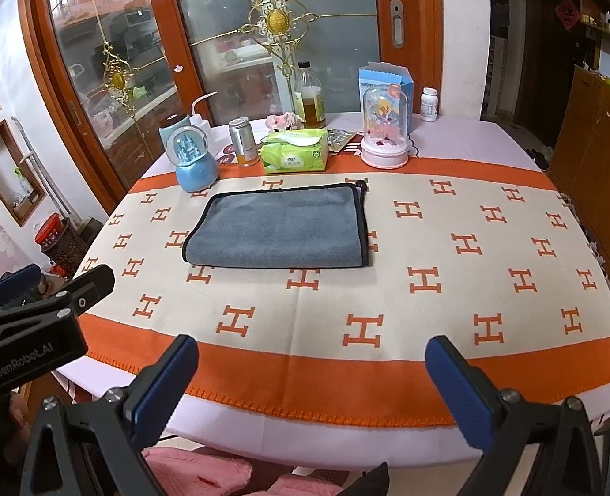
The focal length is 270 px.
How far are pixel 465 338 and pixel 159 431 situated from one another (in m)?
0.34

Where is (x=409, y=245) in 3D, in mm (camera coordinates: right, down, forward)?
(162, -5, 397)

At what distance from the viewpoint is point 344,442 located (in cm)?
23.3

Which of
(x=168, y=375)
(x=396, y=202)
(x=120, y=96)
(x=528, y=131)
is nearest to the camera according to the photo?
(x=168, y=375)

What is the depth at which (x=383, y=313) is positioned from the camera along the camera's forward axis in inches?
13.01

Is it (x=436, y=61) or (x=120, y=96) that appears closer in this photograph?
(x=436, y=61)

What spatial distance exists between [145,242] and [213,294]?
0.24m

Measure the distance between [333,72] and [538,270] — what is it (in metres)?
0.78

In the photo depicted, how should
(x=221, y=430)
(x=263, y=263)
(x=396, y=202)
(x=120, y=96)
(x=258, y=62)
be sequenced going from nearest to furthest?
(x=221, y=430) < (x=263, y=263) < (x=396, y=202) < (x=258, y=62) < (x=120, y=96)

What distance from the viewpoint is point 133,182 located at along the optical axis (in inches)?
47.40

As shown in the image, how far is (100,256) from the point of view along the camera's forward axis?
0.50 m

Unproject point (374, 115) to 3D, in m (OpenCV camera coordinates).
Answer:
(0.136, -0.262, 0.474)

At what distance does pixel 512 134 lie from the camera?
217.5cm

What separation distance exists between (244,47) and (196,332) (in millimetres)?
829

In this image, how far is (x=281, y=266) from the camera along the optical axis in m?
0.39

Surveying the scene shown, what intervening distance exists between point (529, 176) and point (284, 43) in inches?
30.62

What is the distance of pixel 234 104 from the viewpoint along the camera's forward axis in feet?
2.77

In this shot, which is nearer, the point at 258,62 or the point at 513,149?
the point at 513,149

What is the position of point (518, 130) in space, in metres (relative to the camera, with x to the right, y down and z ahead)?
(2.528, -1.435, 2.243)

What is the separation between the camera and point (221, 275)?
410 millimetres

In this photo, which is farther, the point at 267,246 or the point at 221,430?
the point at 267,246

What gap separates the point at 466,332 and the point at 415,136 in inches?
21.00

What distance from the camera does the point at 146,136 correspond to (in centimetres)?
98.1
